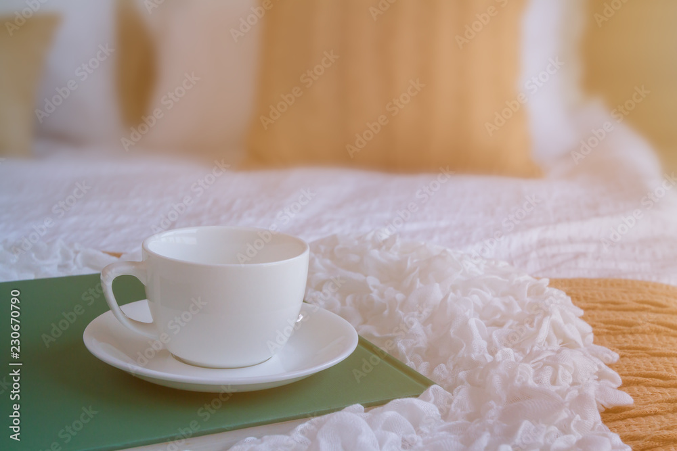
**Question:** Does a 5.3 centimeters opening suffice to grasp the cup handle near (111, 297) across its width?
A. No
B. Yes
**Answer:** B. Yes

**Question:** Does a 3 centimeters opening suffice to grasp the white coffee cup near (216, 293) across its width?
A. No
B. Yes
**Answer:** A. No

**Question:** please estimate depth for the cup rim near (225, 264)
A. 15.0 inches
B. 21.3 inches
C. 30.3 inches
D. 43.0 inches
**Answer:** B. 21.3 inches

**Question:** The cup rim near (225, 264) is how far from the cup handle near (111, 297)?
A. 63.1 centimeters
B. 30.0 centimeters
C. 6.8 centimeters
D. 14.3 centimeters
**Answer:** C. 6.8 centimeters

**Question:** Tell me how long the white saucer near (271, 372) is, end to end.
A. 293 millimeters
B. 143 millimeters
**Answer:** B. 143 millimeters

